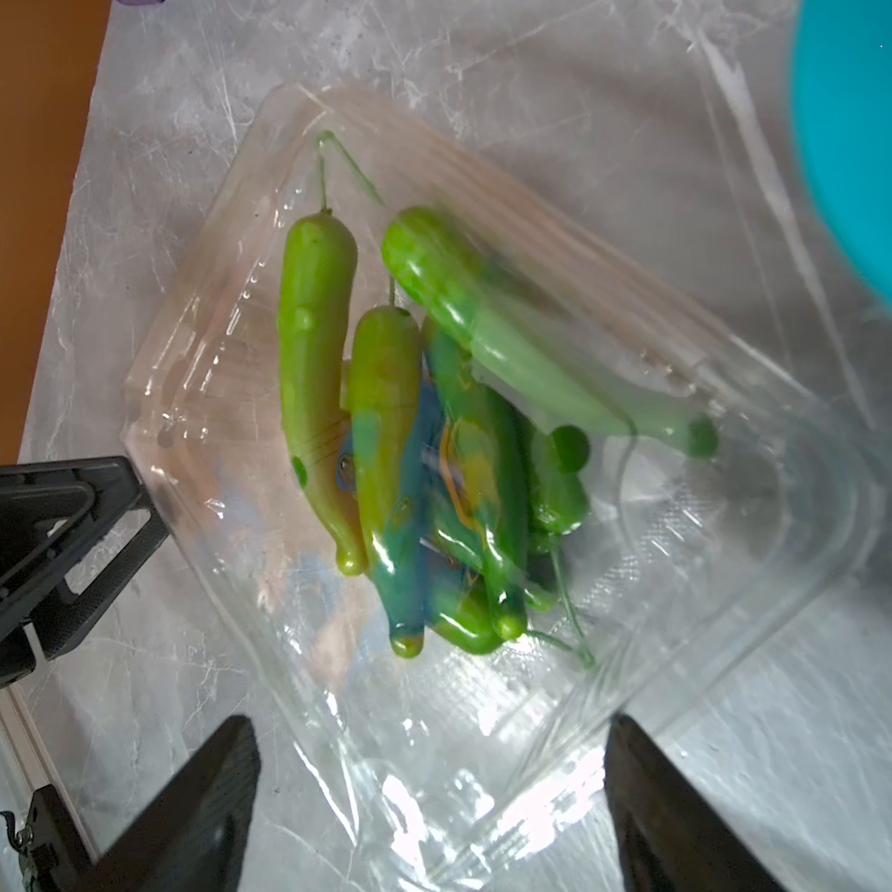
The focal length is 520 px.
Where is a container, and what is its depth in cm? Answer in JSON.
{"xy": [449, 745], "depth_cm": 18.9}
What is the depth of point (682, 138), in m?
0.151
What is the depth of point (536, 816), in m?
0.170
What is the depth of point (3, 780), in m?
0.421
